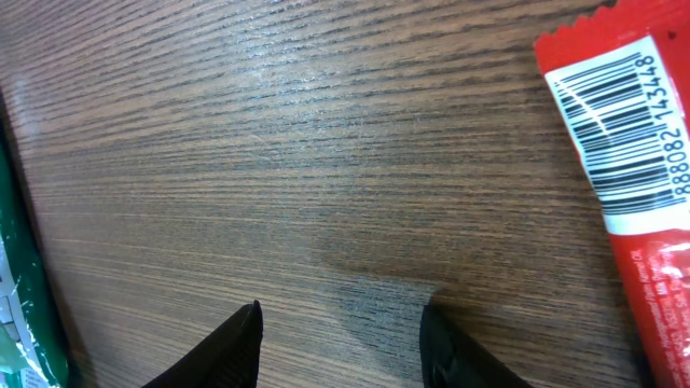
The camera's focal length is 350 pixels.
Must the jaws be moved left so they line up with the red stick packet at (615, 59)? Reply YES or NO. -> NO.
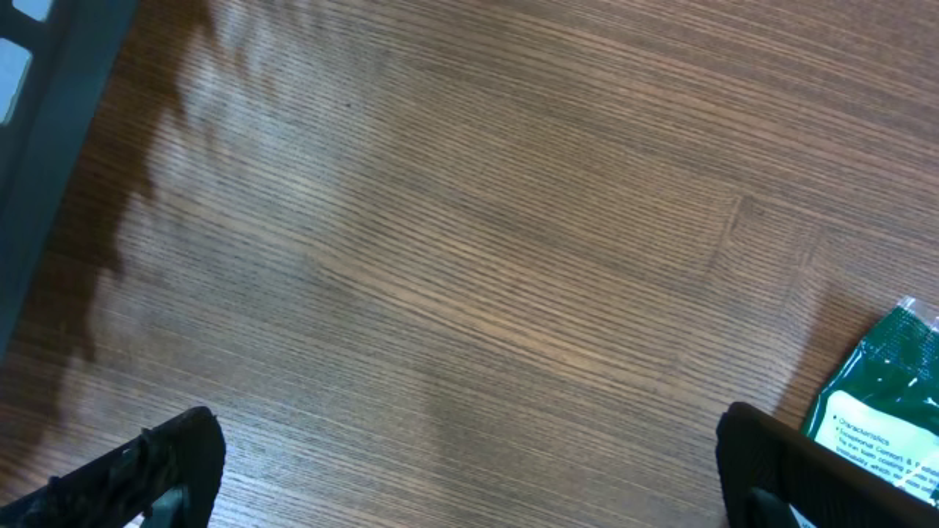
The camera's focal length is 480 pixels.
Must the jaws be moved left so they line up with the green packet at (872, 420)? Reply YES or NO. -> NO.
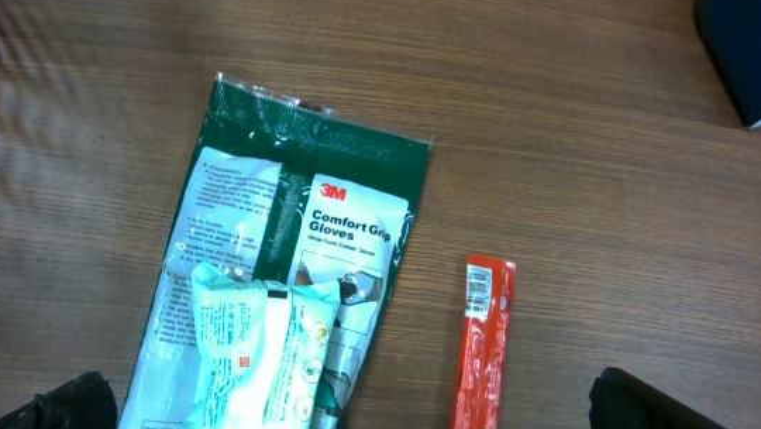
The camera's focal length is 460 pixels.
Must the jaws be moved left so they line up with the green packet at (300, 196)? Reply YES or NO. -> YES.
